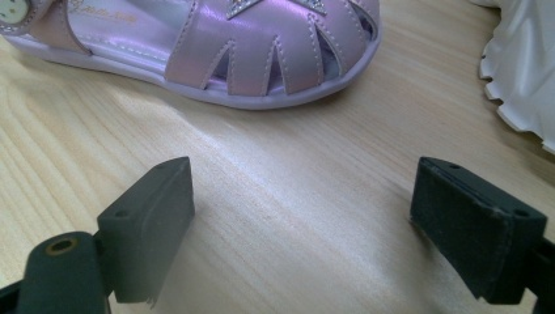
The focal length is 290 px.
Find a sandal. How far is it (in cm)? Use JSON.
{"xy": [241, 54], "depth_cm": 10.4}
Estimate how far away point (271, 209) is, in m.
0.10
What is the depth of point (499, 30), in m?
0.13
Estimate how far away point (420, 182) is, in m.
0.09
